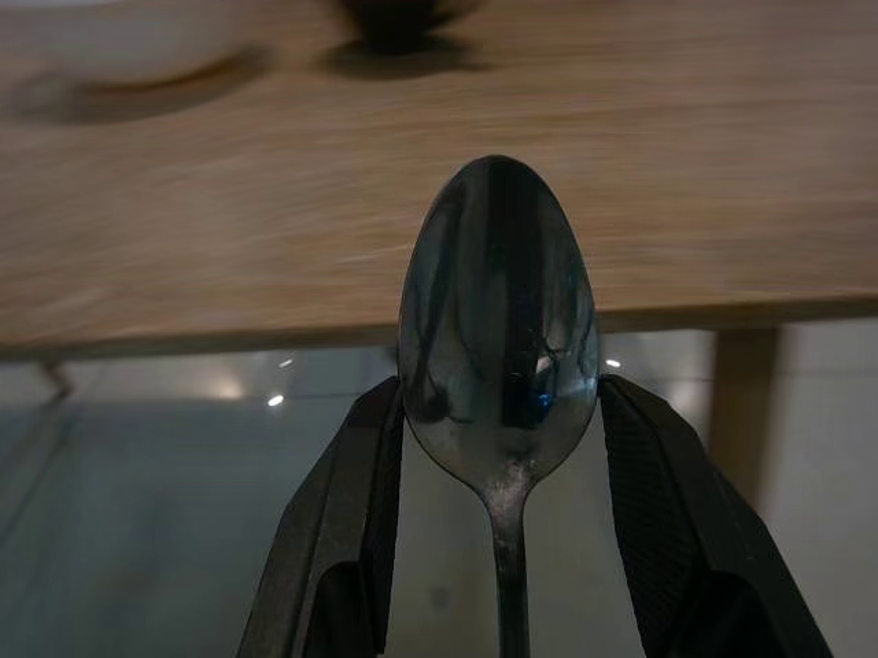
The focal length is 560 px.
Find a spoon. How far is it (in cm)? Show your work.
Pixel: (498, 329)
Opposite edges: (405, 406), (594, 406)
Span in pixels = 594 - 405 = 189 px
Actual span ≈ 3.5 cm
Distance = focal length × actual span / span in pixels = 560 × 3.5 / 189 = 10.4 cm
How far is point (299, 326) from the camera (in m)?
0.19
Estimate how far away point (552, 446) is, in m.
0.10
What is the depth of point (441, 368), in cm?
10.1
